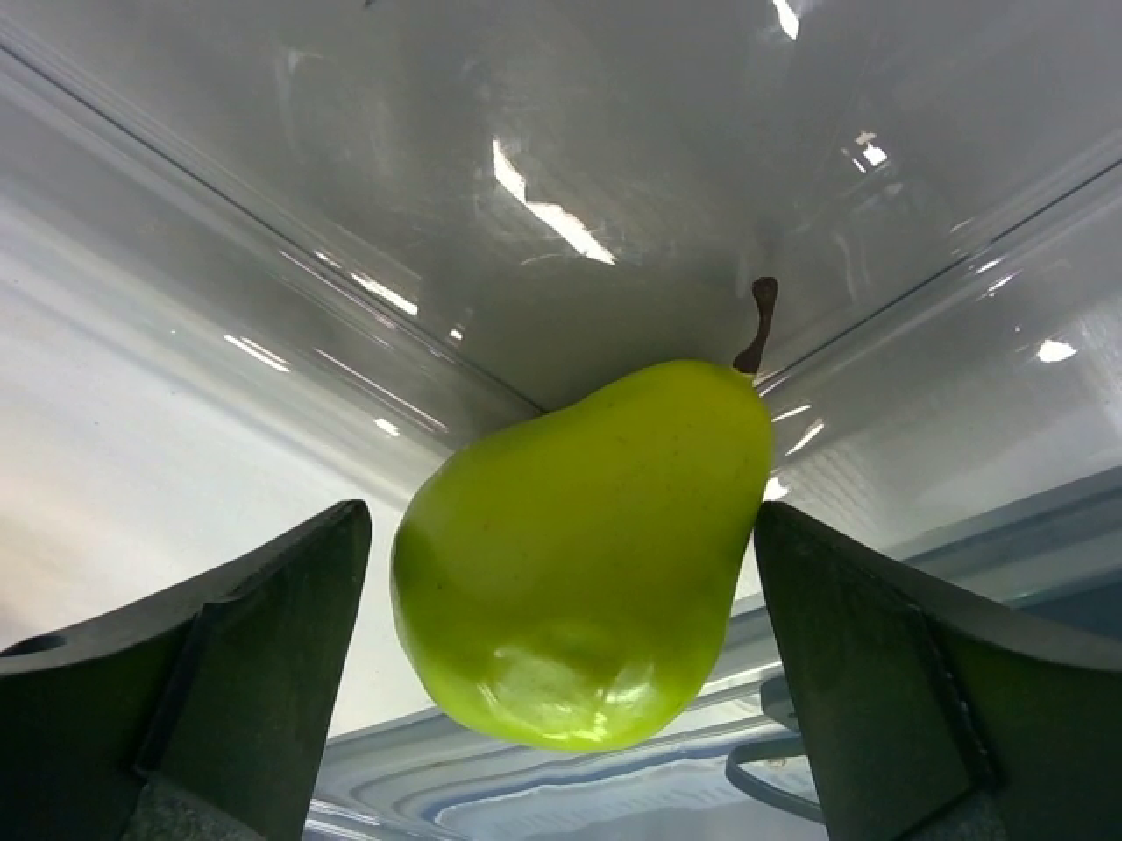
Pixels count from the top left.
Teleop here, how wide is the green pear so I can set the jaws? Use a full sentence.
The real width of the green pear is roughly 0.080 m.
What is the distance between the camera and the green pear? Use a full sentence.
The depth of the green pear is 0.122 m.
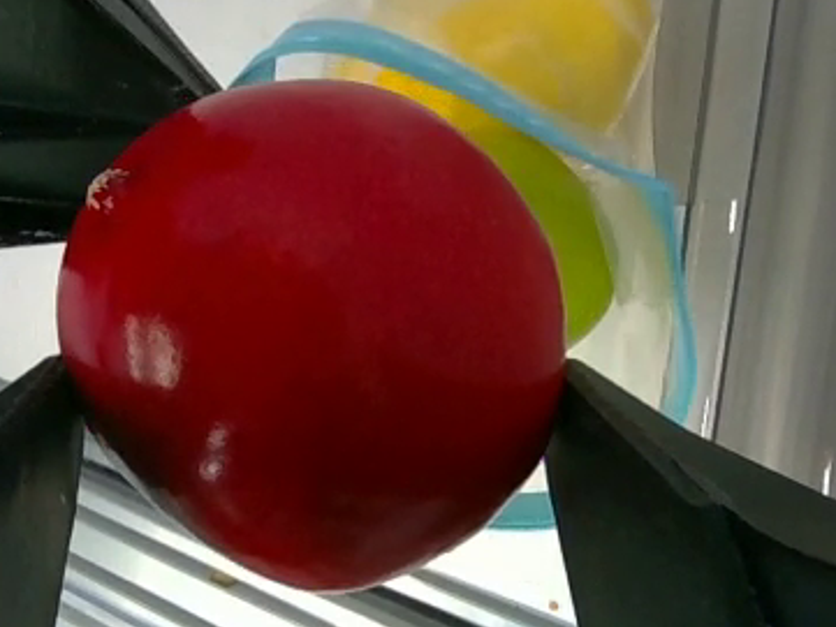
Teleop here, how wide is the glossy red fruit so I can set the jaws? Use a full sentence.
The real width of the glossy red fruit is roughly 0.070 m.
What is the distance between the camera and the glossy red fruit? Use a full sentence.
The depth of the glossy red fruit is 0.111 m.
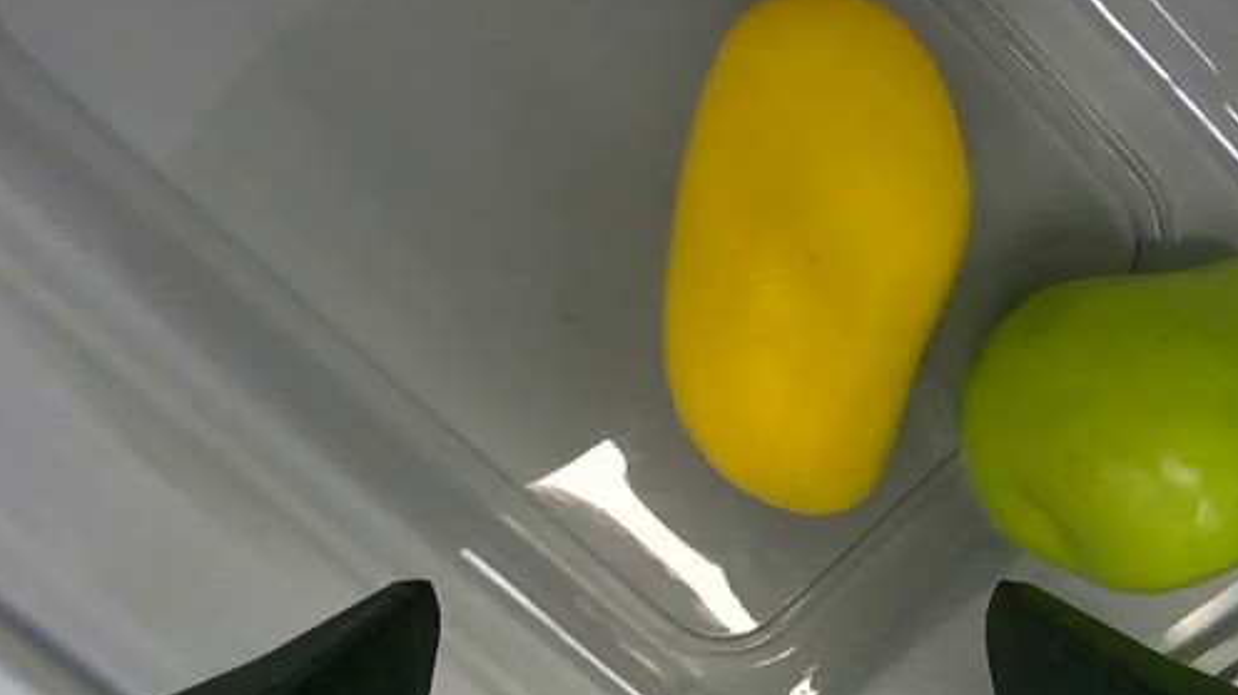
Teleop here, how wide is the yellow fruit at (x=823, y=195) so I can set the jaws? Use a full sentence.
The real width of the yellow fruit at (x=823, y=195) is roughly 0.063 m.
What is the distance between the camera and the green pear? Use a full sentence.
The depth of the green pear is 0.195 m.
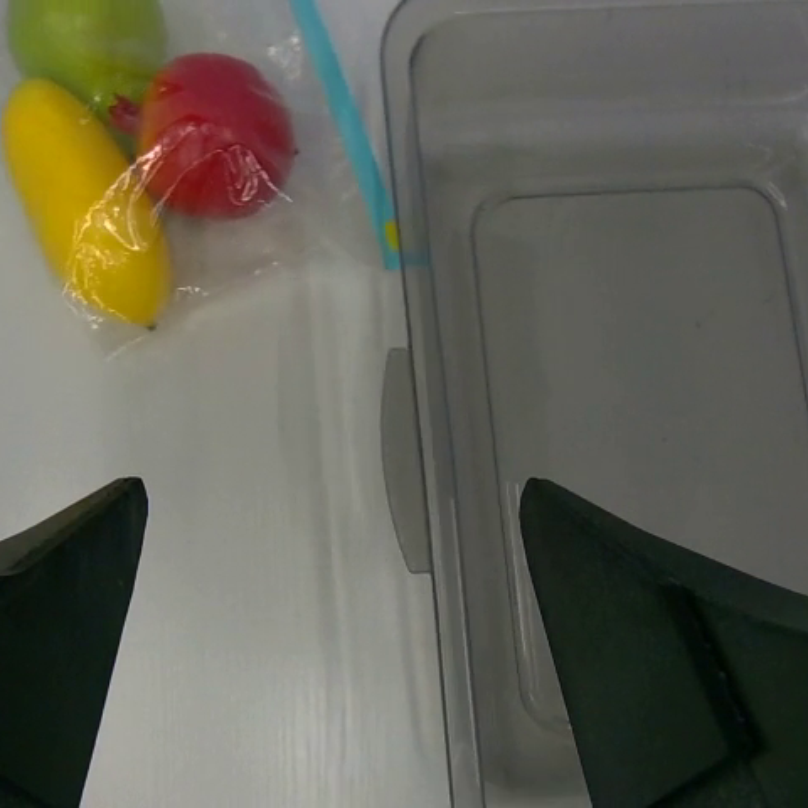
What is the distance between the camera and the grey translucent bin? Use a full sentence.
The depth of the grey translucent bin is 0.376 m.
